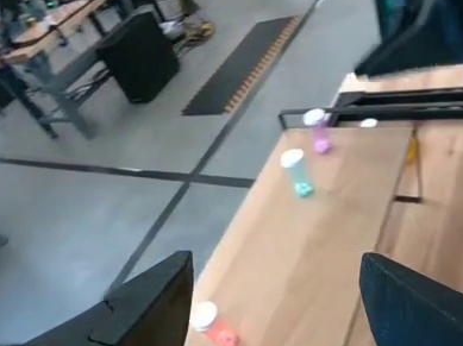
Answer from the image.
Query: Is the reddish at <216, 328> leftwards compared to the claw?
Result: yes
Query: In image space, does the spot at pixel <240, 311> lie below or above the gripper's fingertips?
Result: below
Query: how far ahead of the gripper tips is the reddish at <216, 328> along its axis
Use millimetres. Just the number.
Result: 210
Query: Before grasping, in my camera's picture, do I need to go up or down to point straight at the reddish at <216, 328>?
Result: down
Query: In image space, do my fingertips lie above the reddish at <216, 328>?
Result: yes
